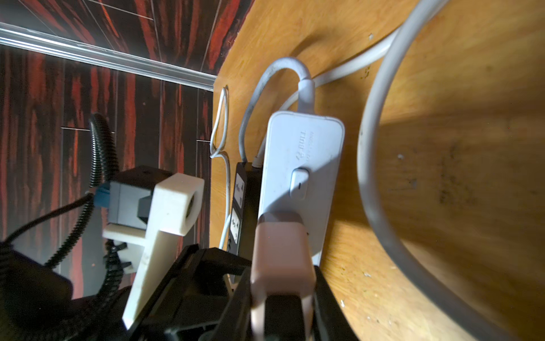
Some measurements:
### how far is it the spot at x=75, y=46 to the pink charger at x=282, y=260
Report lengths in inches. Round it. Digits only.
30

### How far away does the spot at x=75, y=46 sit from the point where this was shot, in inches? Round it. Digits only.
20

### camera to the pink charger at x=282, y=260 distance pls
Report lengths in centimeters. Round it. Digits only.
8

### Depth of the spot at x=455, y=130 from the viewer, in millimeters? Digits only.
79

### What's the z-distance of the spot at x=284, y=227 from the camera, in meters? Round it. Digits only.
0.09

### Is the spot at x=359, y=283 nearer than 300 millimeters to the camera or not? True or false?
True

